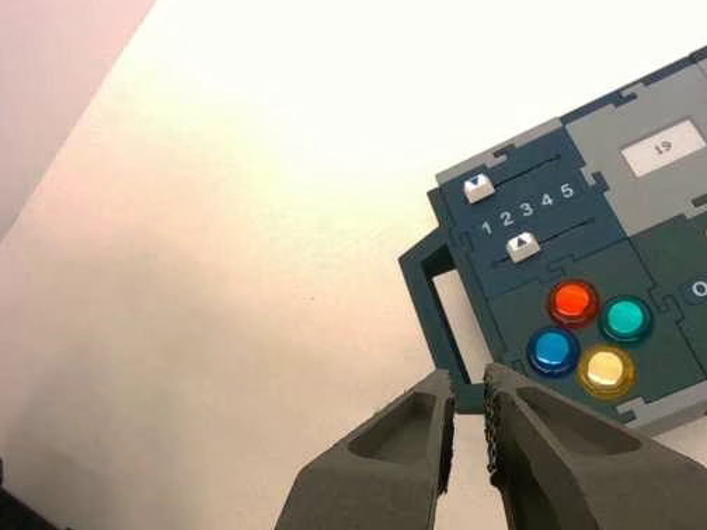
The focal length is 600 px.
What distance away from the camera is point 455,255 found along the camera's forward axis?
403mm

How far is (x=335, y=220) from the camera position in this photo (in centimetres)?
57.3

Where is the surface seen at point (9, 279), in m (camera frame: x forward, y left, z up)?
(0.739, 0.390, -0.018)

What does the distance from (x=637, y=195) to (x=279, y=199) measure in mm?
354

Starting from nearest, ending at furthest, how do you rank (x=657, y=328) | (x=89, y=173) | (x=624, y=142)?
(x=657, y=328) → (x=624, y=142) → (x=89, y=173)

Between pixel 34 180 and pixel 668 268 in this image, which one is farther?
pixel 34 180

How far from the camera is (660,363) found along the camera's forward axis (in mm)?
322

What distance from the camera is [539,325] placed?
0.360 meters

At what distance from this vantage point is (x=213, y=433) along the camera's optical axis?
53.7cm

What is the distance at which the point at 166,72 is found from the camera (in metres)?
0.773

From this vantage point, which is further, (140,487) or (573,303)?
(140,487)

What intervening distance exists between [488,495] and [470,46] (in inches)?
16.57

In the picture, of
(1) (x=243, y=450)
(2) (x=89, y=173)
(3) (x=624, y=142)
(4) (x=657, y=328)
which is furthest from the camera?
(2) (x=89, y=173)

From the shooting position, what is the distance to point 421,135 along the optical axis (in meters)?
0.569

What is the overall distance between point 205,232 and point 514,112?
33.0 cm

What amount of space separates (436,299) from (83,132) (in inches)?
22.73

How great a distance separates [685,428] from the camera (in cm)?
37.6

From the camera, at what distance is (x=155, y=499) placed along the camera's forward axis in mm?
536

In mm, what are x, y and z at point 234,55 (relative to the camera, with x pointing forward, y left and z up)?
(732, 135, 246)

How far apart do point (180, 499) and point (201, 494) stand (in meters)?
0.021

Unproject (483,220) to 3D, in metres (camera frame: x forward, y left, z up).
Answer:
(0.405, -0.090, 0.030)

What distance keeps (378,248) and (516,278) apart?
18.3 centimetres
